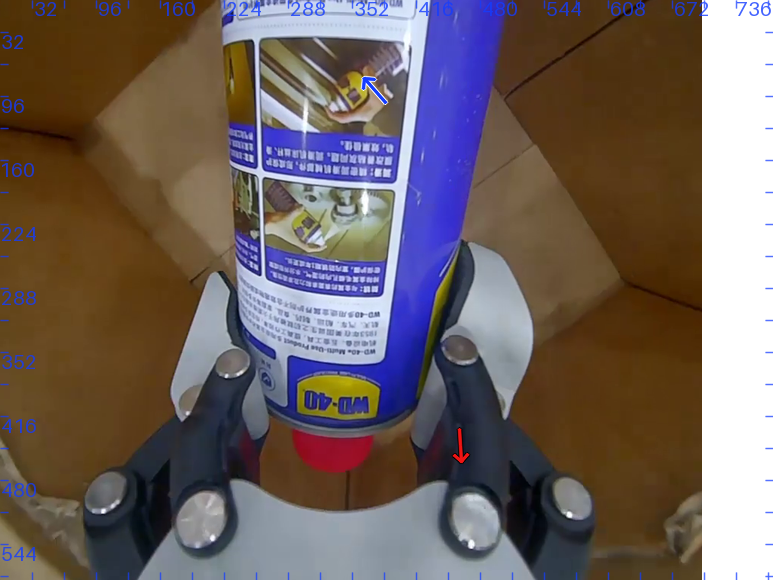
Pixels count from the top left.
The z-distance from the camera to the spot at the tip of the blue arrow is 6.2 centimetres.
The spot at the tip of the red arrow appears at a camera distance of 7.1 centimetres.
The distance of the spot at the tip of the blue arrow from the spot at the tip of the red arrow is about 7.1 centimetres.
